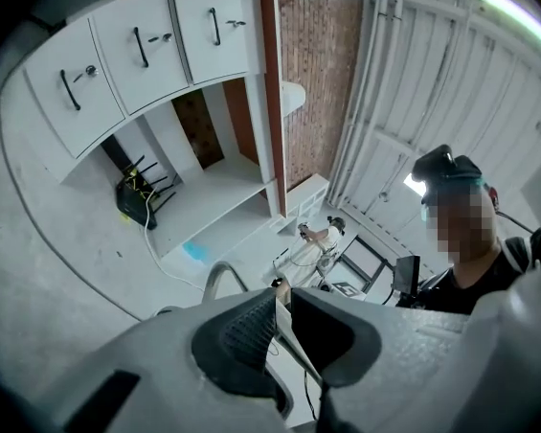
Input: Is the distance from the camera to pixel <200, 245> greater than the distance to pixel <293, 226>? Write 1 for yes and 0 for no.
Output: 0
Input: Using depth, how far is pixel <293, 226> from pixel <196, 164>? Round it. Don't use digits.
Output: one hundred ninety-three centimetres
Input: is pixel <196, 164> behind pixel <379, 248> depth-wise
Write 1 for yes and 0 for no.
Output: 0
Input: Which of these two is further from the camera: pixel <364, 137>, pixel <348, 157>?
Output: pixel <348, 157>
